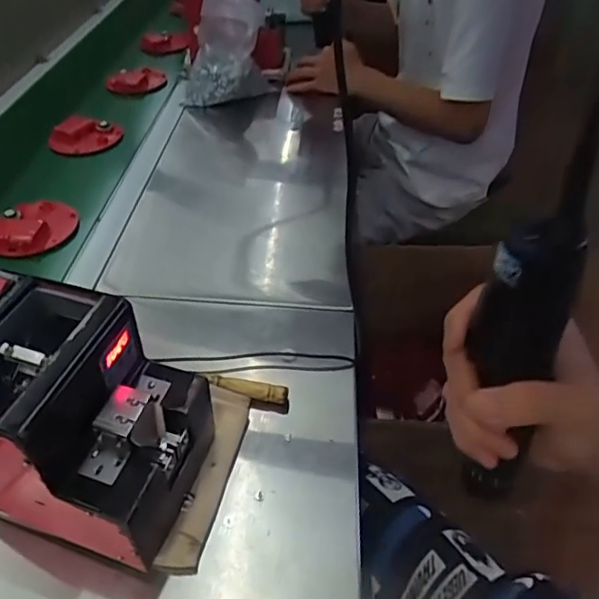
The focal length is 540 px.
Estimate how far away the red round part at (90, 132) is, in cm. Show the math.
Edge pixels: (49, 136), (123, 136)
True span ≈ 12.5 cm
Span in the image = 123 − 49 = 74 px
Distance from the camera = focal length × true span / span in the image = 540 × 12.5 / 74 = 91.2 cm
